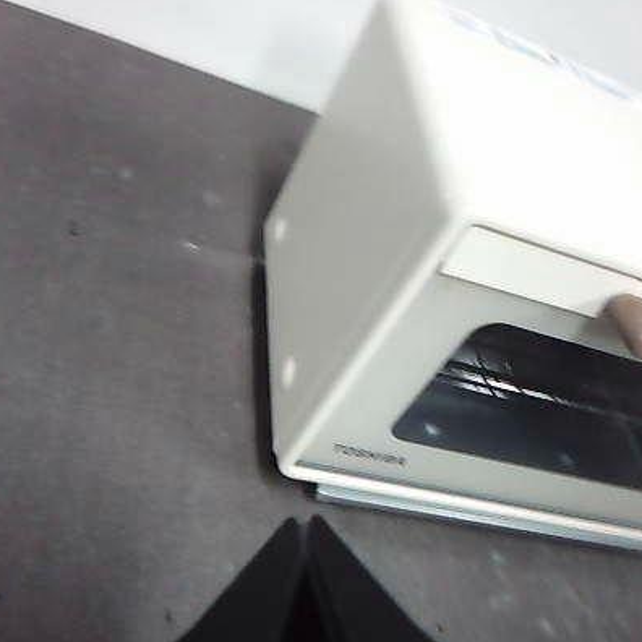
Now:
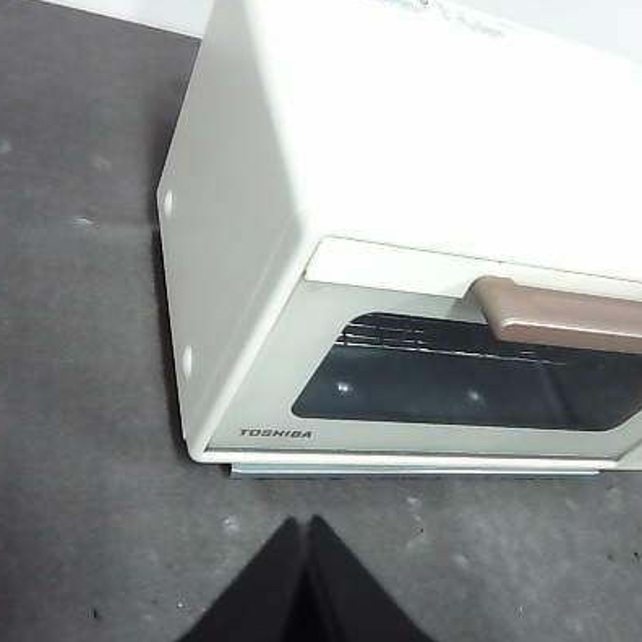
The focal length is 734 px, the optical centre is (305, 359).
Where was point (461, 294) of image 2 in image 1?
[593, 312]
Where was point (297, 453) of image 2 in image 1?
[386, 482]
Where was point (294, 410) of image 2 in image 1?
[394, 430]
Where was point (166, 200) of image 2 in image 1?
[276, 228]
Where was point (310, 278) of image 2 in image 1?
[446, 271]
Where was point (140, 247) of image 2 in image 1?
[241, 275]
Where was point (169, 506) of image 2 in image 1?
[250, 521]
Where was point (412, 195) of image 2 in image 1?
[552, 203]
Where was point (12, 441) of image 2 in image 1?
[103, 434]
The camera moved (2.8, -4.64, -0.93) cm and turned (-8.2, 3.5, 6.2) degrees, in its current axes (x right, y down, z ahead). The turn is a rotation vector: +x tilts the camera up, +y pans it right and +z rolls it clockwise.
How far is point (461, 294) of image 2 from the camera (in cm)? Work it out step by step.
Same point in image 1: (593, 312)
Lens distortion: small
With the camera's turn undone = (593, 312) rotated by (8.2, -3.5, -6.2) degrees = (536, 178)
Shift in y = 178 − 294 = -116 px
Pixels from centre = 178 − 359 = -181 px
Depth = (focal length × move down − pixels from centre × move ahead) ÷ shift = (734 × (-4.64) − (-181) × (-0.93)) ÷ (-116) = (-3405.76 − 168.33) ÷ (-116) = -3574.09 ÷ (-116) = 30.8 cm
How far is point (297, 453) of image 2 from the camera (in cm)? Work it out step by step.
Same point in image 1: (386, 482)
Lens distortion: small
With the camera's turn undone = (386, 482) rotated by (8.2, -3.5, -6.2) degrees = (347, 369)
Shift in y = 369 − 453 = -84 px
Pixels from centre = 369 − 359 = 10 px
Depth = (focal length × move down − pixels from centre × move ahead) ÷ shift = (734 × (-4.64) − 10 × (-0.93)) ÷ (-84) = (-3405.76 − (-9.3)) ÷ (-84) = -3396.46 ÷ (-84) = 40.4 cm
